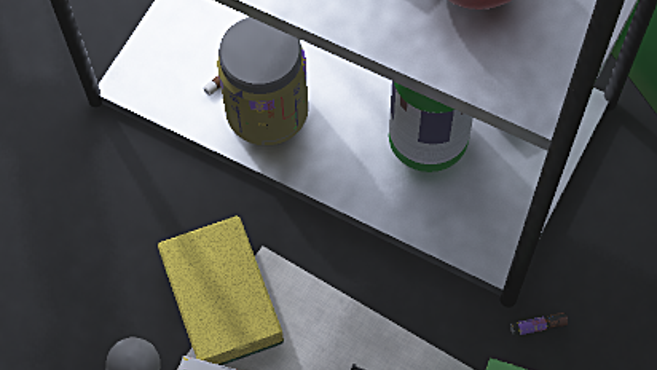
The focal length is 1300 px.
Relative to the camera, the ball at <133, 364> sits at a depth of one hundred centimetres.
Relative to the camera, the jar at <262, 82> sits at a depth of one hundred one centimetres.
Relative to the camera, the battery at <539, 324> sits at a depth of one hundred four centimetres.
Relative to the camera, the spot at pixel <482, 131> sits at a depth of one hundred eleven centimetres.
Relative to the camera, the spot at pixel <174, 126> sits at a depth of one hundred eleven centimetres.
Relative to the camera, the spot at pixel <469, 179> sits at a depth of one hundred nine centimetres.
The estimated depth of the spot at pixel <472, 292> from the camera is one hundred six centimetres.
